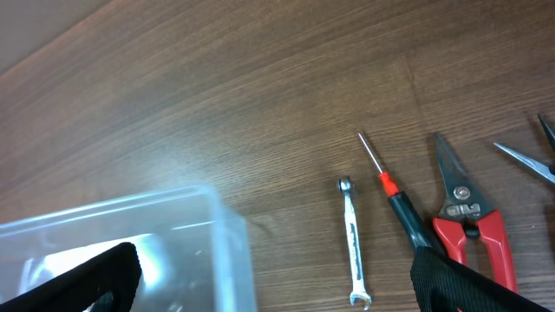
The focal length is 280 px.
Q1. Counting everything to the gripper's right as seen by the camera, is the red handle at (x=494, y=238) one of the things counted? Answer in JSON.
A1. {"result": "yes"}

Q2. Gripper's leading side when heading for the red handle, camera view: right or left? Answer in JSON.
A2. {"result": "right"}

